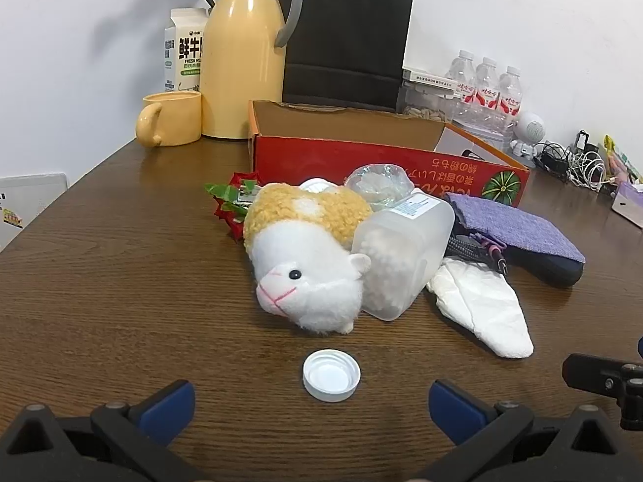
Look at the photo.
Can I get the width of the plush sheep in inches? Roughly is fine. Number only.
3

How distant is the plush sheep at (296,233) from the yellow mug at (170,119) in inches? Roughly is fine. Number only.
16

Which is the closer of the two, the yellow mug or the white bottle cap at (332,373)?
white bottle cap

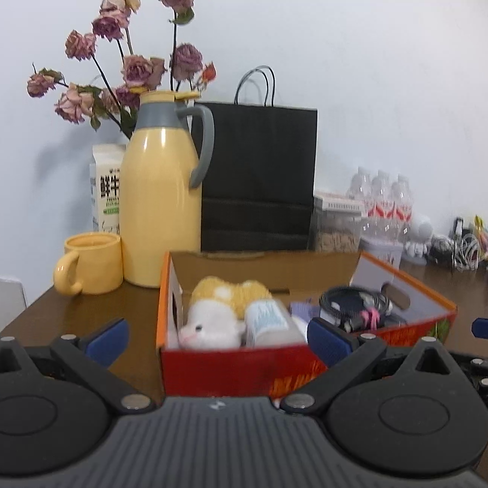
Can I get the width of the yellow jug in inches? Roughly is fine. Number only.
5

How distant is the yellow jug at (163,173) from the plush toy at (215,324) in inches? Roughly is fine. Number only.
9

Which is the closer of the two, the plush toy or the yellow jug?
plush toy

